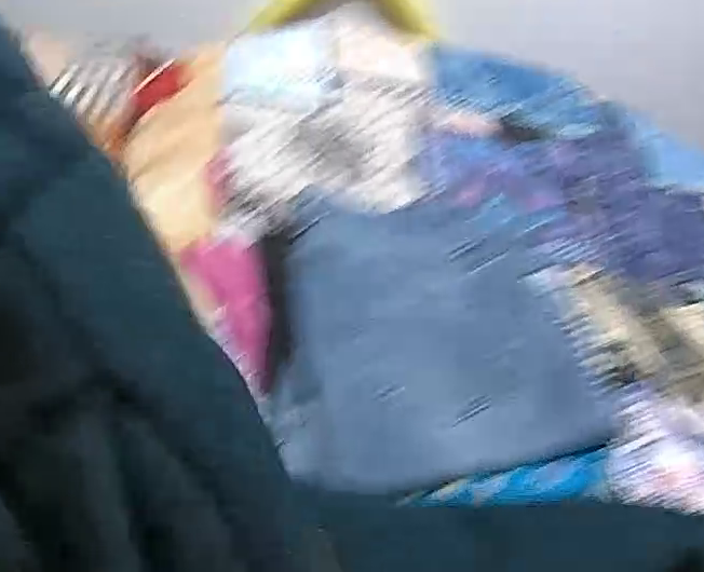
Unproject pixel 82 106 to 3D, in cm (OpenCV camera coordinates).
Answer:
(-33.7, -23.7, 78.2)

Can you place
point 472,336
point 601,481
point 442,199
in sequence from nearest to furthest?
point 601,481, point 472,336, point 442,199

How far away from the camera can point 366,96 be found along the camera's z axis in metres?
0.78

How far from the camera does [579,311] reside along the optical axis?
531mm

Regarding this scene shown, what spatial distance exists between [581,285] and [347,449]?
28.3cm

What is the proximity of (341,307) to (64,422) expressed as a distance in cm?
42.9

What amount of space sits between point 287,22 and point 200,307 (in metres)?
1.19

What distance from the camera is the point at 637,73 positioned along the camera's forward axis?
1.65 metres

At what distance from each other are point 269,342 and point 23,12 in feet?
4.63

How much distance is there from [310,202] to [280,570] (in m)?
0.55

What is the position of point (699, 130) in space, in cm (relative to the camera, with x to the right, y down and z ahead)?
(107.3, -45.3, 176.3)

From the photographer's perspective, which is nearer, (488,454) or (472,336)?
(488,454)

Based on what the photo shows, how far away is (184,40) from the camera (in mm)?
1538

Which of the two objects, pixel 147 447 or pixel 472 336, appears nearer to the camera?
pixel 147 447

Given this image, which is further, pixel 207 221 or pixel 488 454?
pixel 207 221

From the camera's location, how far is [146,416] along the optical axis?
7.2 centimetres

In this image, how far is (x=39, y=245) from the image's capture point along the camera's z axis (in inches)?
2.74

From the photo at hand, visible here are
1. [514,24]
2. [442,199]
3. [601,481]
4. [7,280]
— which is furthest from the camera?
[514,24]

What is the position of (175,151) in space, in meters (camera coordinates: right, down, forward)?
(-0.180, -0.142, 0.666)

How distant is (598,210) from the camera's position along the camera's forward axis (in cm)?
76.2

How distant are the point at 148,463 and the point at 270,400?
15.10 inches

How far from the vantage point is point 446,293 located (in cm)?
53.2

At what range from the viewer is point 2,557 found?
0.07m
